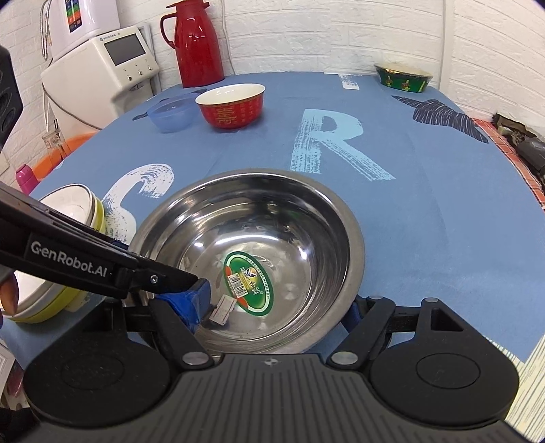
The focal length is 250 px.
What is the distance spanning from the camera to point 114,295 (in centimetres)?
8.9

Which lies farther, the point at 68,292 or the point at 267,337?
the point at 68,292

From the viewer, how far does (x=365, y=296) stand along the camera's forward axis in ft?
0.532

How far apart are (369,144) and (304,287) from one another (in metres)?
0.240

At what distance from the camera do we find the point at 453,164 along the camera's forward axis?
26.9 cm

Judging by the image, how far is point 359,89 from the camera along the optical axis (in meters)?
0.523

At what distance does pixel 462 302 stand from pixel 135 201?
0.339 meters

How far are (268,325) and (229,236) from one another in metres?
0.073

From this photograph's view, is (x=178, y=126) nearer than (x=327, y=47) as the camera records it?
Yes

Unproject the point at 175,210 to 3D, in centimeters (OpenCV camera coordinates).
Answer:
(-6.7, -0.8, 16.7)

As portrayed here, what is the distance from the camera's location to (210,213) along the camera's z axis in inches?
7.12

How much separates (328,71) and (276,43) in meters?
0.189

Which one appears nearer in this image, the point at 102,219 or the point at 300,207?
the point at 300,207

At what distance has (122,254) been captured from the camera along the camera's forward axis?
0.314 ft

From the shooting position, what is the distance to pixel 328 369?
0.051 meters

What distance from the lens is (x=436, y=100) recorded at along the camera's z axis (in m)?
0.484

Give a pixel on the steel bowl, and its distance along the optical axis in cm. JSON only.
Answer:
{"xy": [249, 258], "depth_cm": 17.0}

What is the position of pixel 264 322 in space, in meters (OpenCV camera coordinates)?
(-0.004, 0.059, 0.141)
